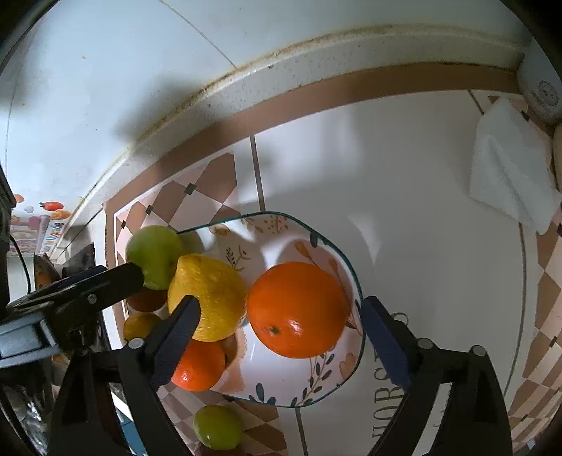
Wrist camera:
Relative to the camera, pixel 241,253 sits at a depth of 18.0 centimeters.
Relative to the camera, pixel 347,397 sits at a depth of 14.8 centimeters.
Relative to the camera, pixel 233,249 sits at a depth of 18.2 centimeters.
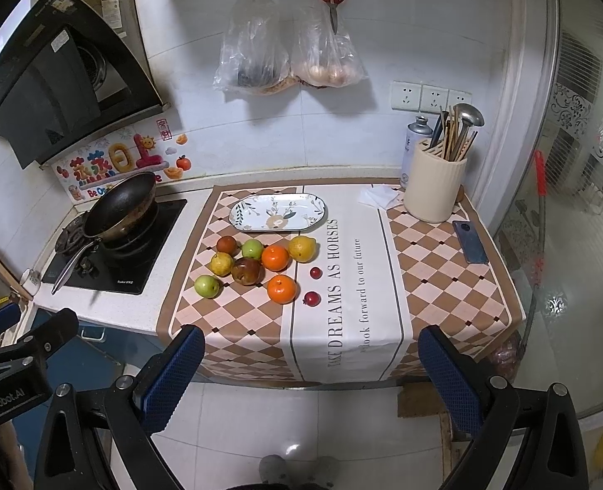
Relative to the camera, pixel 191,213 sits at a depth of 81.9 centimeters.
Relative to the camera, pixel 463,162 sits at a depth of 53.5 centimeters.
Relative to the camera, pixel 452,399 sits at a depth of 6.8 centimeters.
